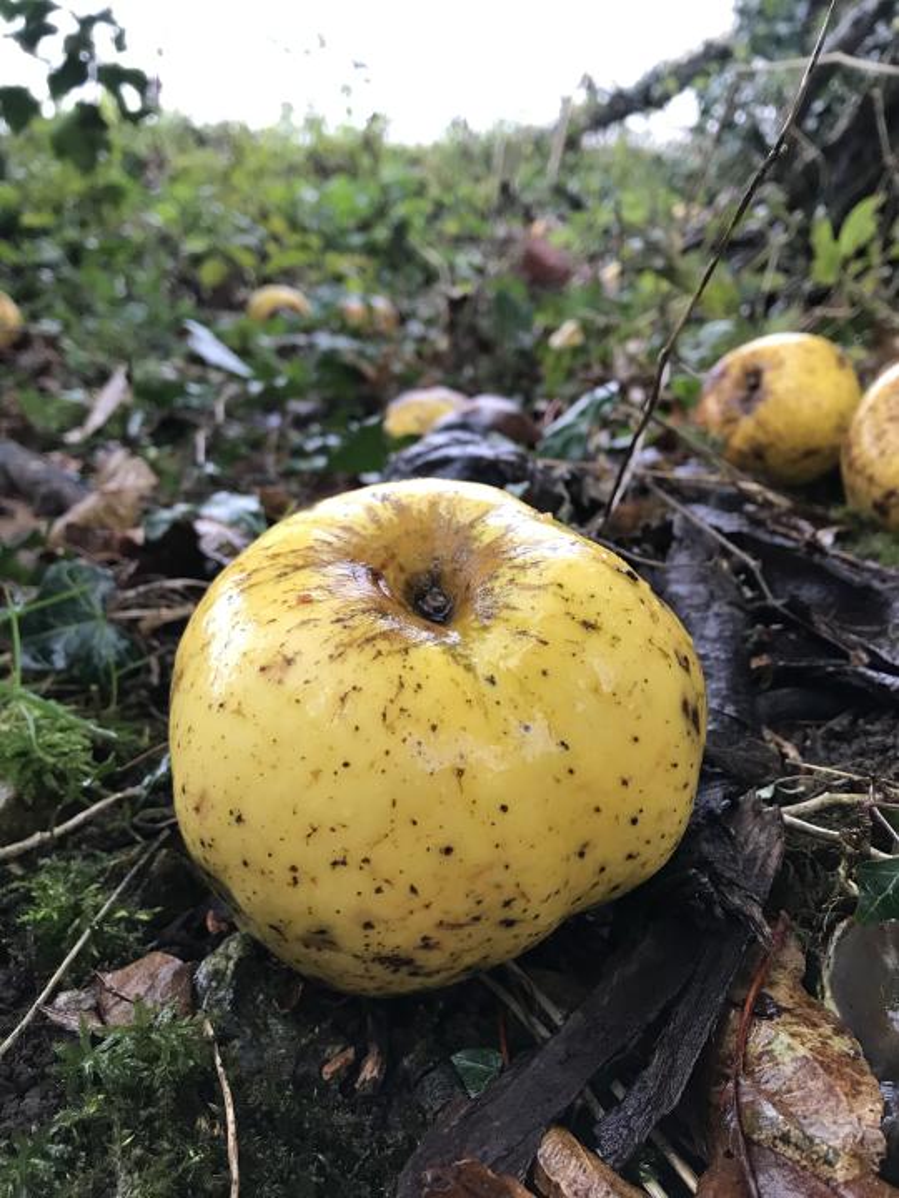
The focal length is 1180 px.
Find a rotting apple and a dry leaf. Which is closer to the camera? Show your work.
Rotting apple: at (430, 734), depth ≈ 16.4 cm
Dry leaf: at (125, 994), depth ≈ 18.9 cm
Compare the depths: 16.4 < 18.9
Closer to the camera: rotting apple
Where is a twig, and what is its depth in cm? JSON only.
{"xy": [227, 1112], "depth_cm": 17.2}
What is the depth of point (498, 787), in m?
0.16
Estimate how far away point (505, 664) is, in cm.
17.2
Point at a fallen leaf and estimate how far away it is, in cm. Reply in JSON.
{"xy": [796, 1097], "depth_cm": 16.6}
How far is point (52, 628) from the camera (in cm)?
25.8
